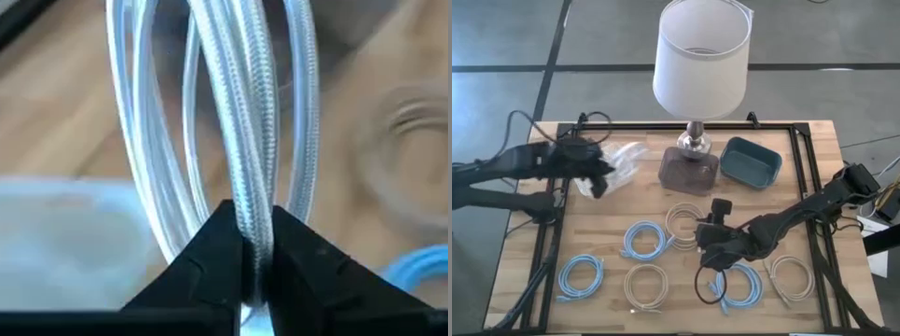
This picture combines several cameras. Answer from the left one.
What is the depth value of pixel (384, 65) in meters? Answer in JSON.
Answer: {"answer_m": 0.431}
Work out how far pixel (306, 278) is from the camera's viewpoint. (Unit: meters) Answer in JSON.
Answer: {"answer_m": 0.070}
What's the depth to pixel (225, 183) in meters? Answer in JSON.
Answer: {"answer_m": 0.357}
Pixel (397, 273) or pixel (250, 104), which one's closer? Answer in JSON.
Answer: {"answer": "pixel (250, 104)"}
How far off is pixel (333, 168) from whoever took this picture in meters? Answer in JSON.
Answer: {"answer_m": 0.377}
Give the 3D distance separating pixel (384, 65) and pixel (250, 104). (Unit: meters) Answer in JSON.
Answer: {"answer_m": 0.388}
